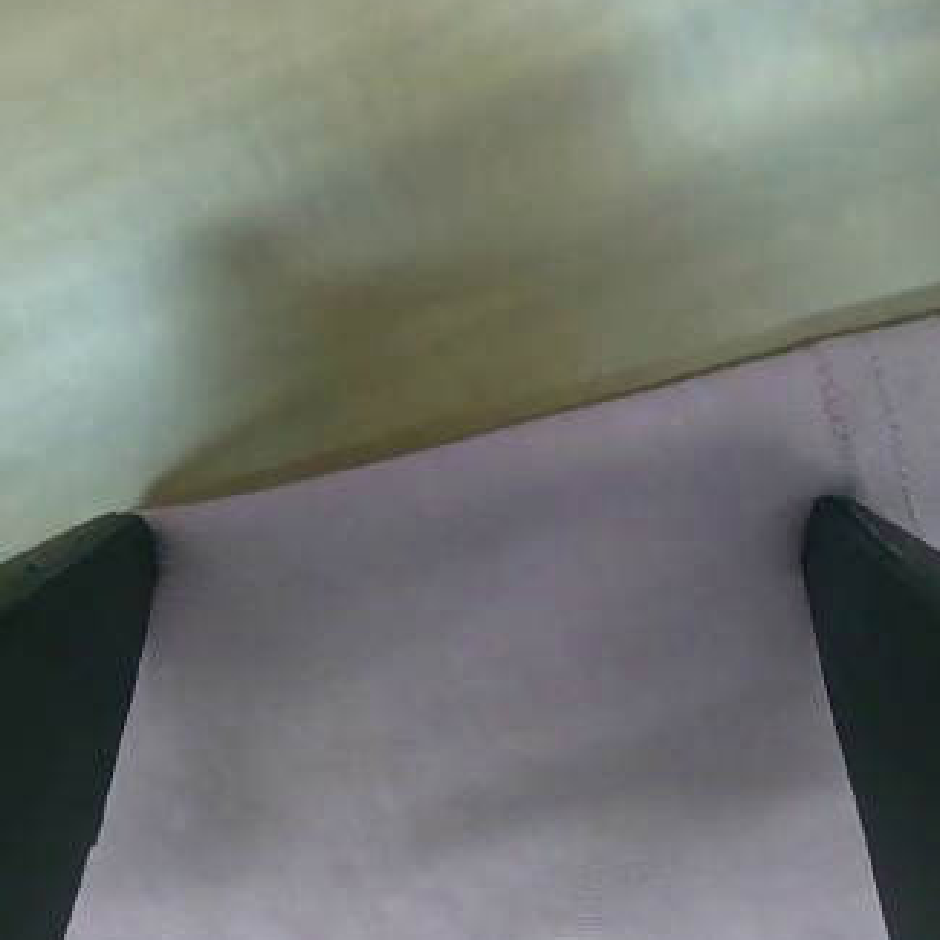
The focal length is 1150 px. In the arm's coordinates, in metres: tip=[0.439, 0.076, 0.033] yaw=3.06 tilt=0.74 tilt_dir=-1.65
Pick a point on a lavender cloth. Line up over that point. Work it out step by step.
Lavender cloth: at (481, 796)
Going straight down, the gripper lands at: (476, 525)
Error right in the picture ≈ 0.000 m
Error up in the picture ≈ -0.040 m
Picture right, in the arm's axes = (cos(yaw), sin(yaw)) = (cos(3.06), sin(3.06)) = (-0.997, 0.082)
Picture up, in the arm's axes = (-sin(yaw), cos(yaw)) = (-0.082, -0.997)
Move = error right * picture right + error up * picture up = 0.000 * (-0.997, 0.082) + (-0.040) * (-0.082, -0.997) = (0.003, 0.040) m
New position = tip + move = (0.439, 0.076) + (0.003, 0.040) = (0.442, 0.116) m
Distance to move = sqrt(0.003^2 + 0.040^2) = 0.040 m
Lined up before moving (within 0.02 m)? 0.040 >= 0.02, so no
